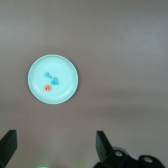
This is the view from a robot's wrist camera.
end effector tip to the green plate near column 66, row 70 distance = 0.401 m
